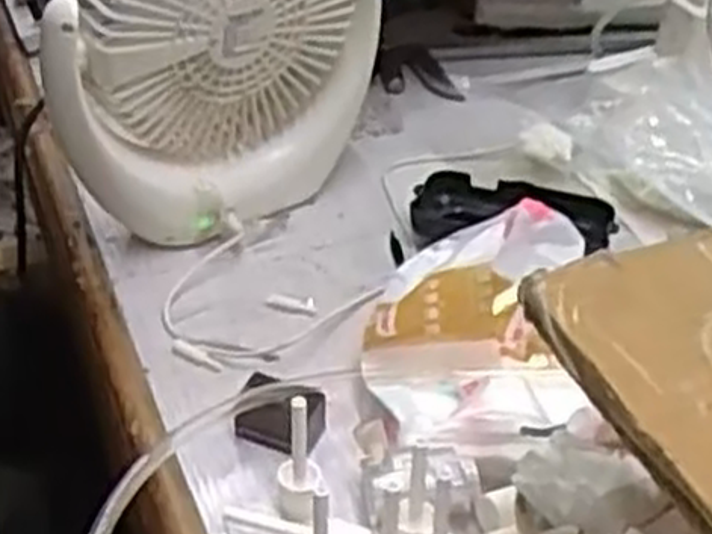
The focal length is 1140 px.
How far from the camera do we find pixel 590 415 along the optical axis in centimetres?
52.7

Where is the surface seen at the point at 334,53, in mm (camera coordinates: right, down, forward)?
(-13, -128, 687)

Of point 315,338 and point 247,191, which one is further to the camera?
point 247,191

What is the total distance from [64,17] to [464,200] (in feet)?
0.864

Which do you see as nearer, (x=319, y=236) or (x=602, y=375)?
(x=602, y=375)

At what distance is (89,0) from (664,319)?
0.335 meters

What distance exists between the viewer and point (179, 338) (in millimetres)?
607

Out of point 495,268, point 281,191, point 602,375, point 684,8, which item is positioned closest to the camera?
point 602,375

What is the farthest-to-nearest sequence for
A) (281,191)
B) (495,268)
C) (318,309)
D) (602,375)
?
1. (281,191)
2. (318,309)
3. (495,268)
4. (602,375)

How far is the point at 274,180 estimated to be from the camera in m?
0.696

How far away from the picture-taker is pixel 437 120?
81.3cm

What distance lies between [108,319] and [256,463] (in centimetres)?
12.6

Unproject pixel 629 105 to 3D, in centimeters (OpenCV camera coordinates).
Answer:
(15.5, -9.3, 67.2)

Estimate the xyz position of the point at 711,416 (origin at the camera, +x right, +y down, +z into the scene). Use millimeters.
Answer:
(113, 48, 387)

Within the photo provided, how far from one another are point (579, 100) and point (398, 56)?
0.197 metres

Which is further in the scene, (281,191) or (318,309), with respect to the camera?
(281,191)

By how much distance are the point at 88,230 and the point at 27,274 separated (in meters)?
0.296

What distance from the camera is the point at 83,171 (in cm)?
64.7

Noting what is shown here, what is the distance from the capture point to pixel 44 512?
1385mm

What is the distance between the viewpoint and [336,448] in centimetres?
55.1

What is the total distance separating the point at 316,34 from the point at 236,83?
0.191 feet

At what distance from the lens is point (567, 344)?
41.6 centimetres

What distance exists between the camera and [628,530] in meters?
0.463
